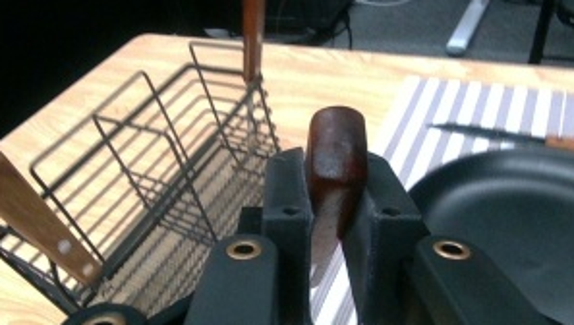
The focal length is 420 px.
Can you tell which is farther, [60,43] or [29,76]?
[60,43]

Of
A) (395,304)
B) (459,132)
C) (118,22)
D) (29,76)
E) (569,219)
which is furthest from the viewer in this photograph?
(118,22)

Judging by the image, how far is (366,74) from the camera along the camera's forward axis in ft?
1.737

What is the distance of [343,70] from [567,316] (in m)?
0.367

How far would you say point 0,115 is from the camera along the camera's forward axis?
3.735 ft

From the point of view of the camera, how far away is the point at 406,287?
7.7 cm

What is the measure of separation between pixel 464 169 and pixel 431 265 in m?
0.317

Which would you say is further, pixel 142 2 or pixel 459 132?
pixel 142 2

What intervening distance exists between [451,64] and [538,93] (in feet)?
0.341

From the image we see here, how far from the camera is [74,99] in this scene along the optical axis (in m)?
0.633

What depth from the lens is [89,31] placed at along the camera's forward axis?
53.73 inches

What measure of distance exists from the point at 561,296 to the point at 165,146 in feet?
1.350

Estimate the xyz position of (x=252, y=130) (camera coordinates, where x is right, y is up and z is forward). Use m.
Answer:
(-0.030, 0.028, 0.369)

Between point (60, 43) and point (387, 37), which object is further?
point (387, 37)

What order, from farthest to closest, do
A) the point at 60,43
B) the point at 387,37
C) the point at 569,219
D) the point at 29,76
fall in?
the point at 387,37, the point at 60,43, the point at 29,76, the point at 569,219

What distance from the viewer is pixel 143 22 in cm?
157.9

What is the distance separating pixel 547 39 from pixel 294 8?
3.108ft

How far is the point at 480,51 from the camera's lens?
62.48 inches

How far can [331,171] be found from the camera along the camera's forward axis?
8.4 centimetres

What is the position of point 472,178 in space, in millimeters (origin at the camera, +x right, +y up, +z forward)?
(156, -14, 355)

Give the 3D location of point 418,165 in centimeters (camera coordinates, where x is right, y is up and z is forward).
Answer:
(12.5, -0.3, 40.2)

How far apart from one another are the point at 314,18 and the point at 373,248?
1770mm

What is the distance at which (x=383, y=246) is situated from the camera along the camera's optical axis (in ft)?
0.254
